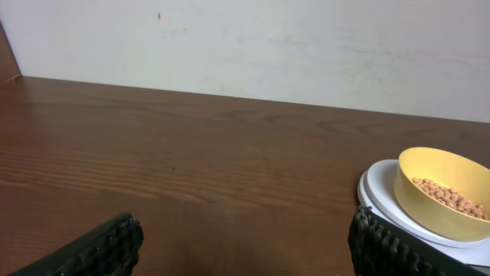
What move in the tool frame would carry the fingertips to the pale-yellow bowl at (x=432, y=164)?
Right by 0.245 metres, down by 0.101 metres and forward by 0.206 metres.
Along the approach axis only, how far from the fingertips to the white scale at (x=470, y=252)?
Approx. 0.113 metres.
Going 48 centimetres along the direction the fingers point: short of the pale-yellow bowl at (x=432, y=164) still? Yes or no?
No.
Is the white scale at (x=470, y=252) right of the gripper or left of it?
Right.
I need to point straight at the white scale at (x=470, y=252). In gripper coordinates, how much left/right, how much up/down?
Right by 0.239 metres and down by 0.153 metres.
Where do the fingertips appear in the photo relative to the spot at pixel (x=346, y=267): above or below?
Above.
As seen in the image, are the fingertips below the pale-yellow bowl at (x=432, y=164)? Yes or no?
Yes.
